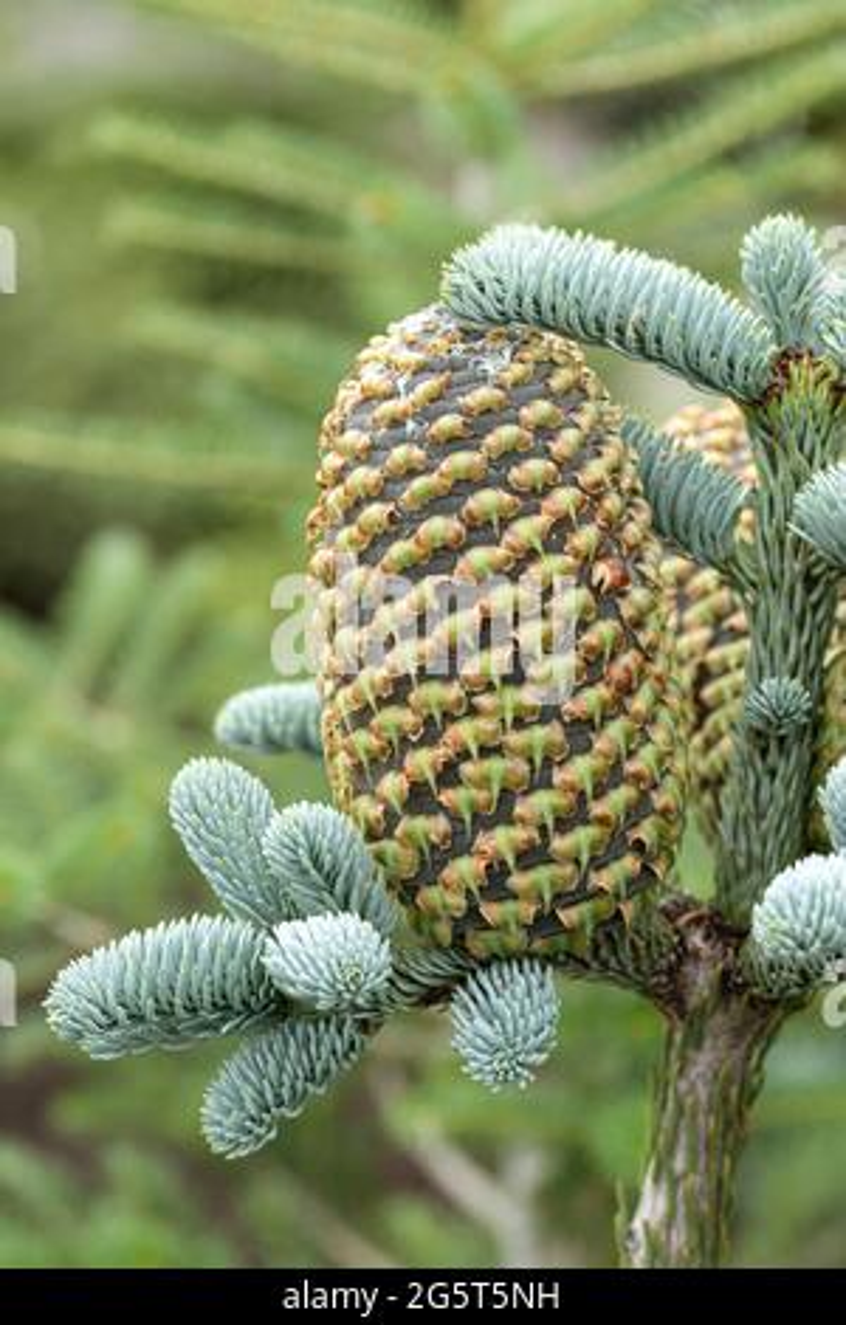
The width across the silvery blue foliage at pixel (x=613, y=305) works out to 0.8 inches.
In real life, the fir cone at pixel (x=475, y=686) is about 5.0 inches long.
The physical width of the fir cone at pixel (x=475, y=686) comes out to 2.7 inches.
